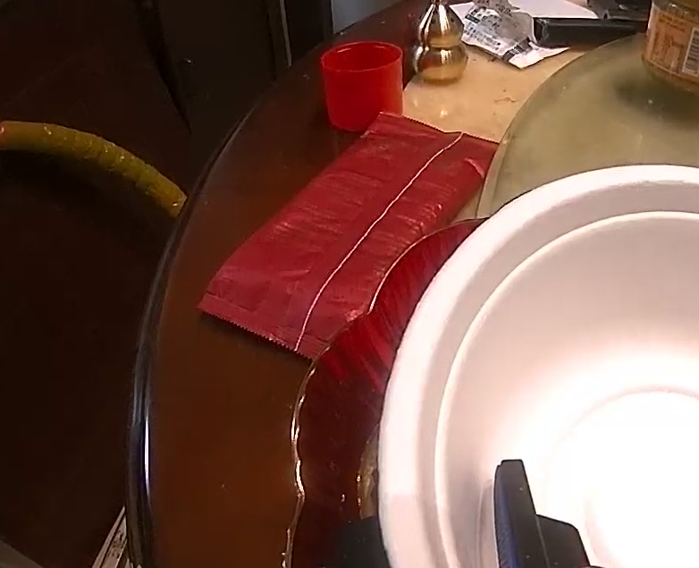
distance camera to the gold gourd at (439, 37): 36.6 cm
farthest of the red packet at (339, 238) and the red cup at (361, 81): the red cup
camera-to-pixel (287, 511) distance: 18.1 cm
